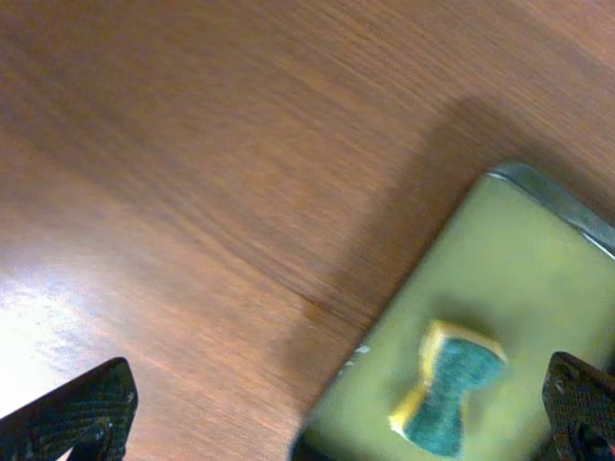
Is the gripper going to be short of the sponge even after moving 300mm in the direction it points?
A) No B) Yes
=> A
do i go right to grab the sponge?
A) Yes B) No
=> A
